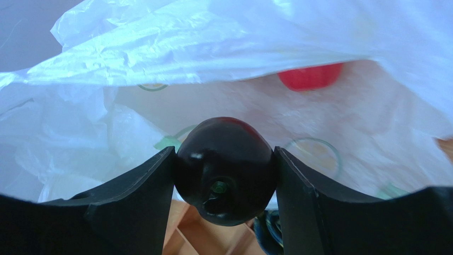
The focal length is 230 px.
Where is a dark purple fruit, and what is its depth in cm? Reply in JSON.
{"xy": [224, 172], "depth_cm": 11.5}
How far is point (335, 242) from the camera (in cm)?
6.3
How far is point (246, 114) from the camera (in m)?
0.341
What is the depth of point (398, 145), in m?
0.244
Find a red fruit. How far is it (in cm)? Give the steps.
Pixel: (312, 78)
Edge pixels: (283, 82), (339, 74)
Span in the image = √((339 - 283)² + (82 - 74)²) = 57 px
True span ≈ 6.1 cm
Depth = focal length × true span / span in the image = 230 × 6.1 / 57 = 24.6 cm
